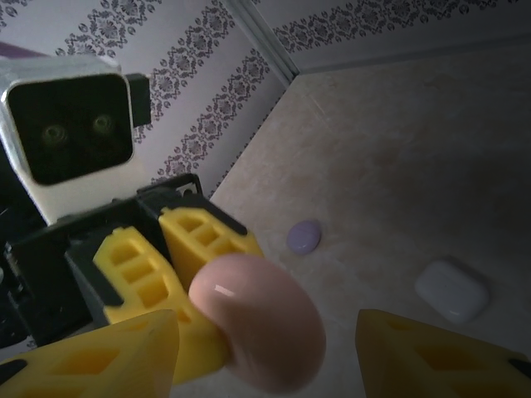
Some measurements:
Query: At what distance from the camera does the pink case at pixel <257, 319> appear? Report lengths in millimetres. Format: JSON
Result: {"value_mm": 92}
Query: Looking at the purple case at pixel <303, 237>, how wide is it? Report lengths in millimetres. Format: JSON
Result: {"value_mm": 47}
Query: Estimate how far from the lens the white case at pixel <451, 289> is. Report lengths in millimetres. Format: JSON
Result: {"value_mm": 298}
